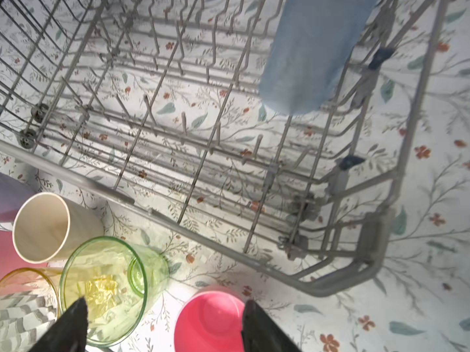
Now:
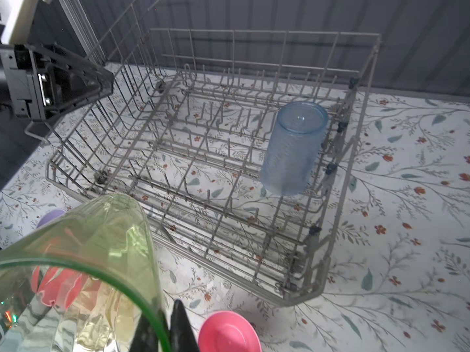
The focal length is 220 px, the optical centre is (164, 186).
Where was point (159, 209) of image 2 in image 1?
[123, 151]
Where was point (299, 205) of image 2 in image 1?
[311, 128]
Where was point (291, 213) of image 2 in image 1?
[300, 140]
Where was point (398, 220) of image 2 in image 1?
[448, 136]
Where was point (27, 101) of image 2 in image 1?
out of view
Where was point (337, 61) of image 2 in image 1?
out of view
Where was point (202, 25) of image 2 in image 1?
out of view
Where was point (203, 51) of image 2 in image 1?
out of view
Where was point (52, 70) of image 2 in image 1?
out of view
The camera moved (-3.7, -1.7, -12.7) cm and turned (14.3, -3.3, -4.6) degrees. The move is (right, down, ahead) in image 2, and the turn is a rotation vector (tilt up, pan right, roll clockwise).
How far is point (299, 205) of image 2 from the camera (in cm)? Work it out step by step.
In image 1: (311, 128)
Lens distortion: small
Without the rotation = (311, 128) rotated by (-14.3, 3.3, 4.6) degrees = (328, 195)
Shift in x = 328 - 299 = 29 px
Pixels from centre = 328 - 164 = 164 px
Depth = (focal length * move right - pixels from centre * move ahead) / shift = (220 * (-3.7) - 164 * (-12.7)) / 29 = (-814 - (-2082.8)) / 29 = 1268.8 / 29 = 43.8 cm
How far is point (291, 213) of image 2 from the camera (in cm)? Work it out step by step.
In image 1: (300, 140)
Lens distortion: small
Without the rotation = (300, 140) rotated by (-14.3, 3.3, 4.6) degrees = (317, 207)
Shift in x = 317 - 291 = 26 px
Pixels from centre = 317 - 164 = 153 px
Depth = (focal length * move right - pixels from centre * move ahead) / shift = (220 * (-3.7) - 153 * (-12.7)) / 26 = (-814 - (-1943.1)) / 26 = 1129.1 / 26 = 43.4 cm
